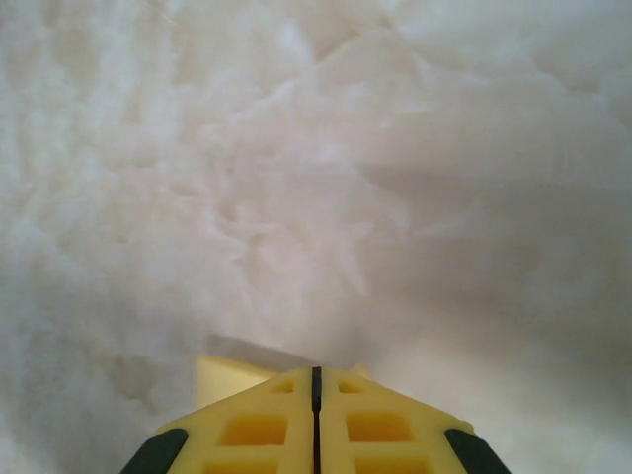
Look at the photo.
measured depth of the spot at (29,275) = 0.287m.
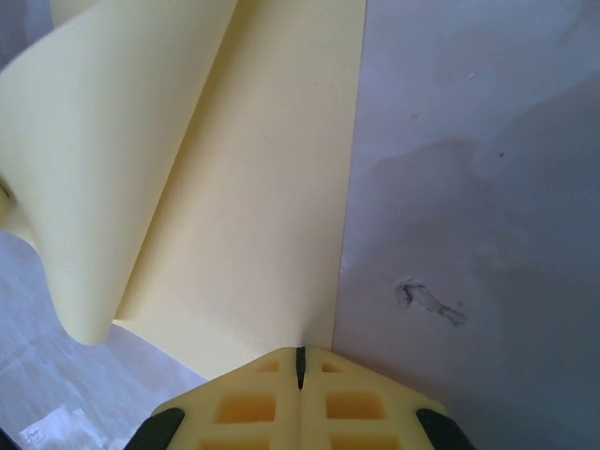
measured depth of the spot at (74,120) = 0.079m.
